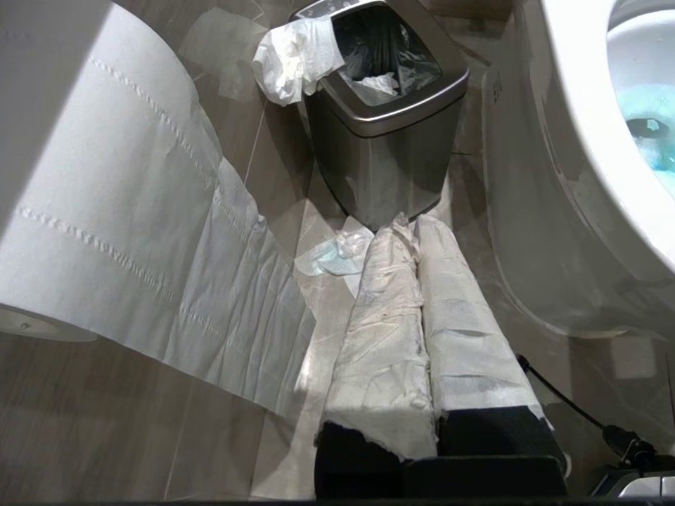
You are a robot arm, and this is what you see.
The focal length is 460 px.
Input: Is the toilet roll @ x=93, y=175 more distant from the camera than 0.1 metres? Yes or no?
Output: Yes
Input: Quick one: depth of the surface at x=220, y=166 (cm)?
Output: That's 22.4 centimetres.
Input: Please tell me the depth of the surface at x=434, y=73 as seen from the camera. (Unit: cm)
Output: Its depth is about 59.9 centimetres.
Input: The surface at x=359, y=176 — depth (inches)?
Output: The camera is 26.0 inches from the surface at x=359, y=176.
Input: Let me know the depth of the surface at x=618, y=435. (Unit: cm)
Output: Roughly 52.8 centimetres from the viewpoint.
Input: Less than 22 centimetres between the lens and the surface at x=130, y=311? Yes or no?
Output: Yes
